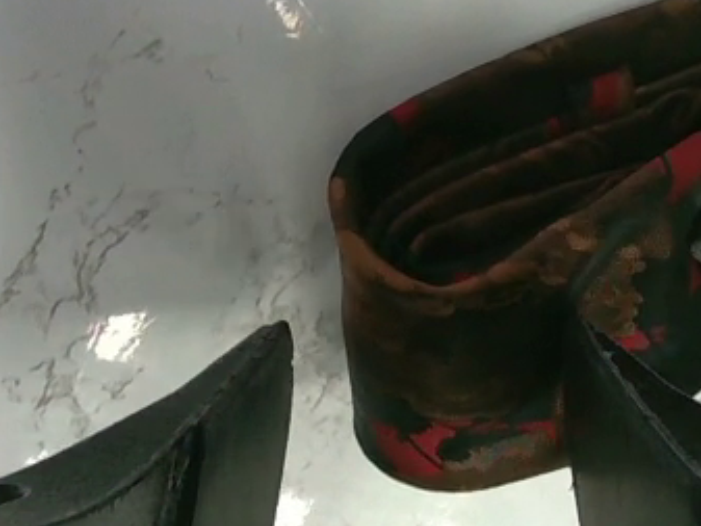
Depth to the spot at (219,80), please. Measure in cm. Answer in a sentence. The camera sees the spot at (219,80) at a depth of 13.9 cm.
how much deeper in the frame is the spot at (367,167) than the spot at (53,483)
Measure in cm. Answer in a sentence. Taking the spot at (53,483) as the reference, the spot at (367,167) is farther away by 6.9 cm.
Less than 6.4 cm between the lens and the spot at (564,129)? no
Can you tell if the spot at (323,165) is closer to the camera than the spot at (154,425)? no
